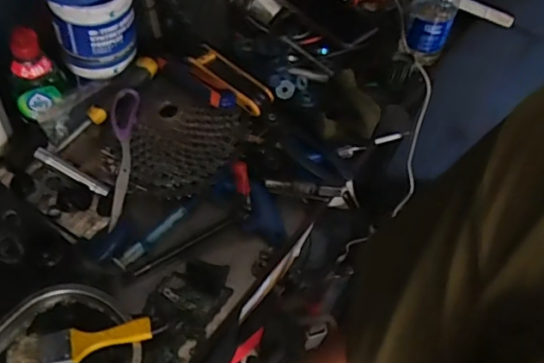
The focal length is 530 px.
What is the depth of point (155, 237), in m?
0.638
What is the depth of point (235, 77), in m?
0.683
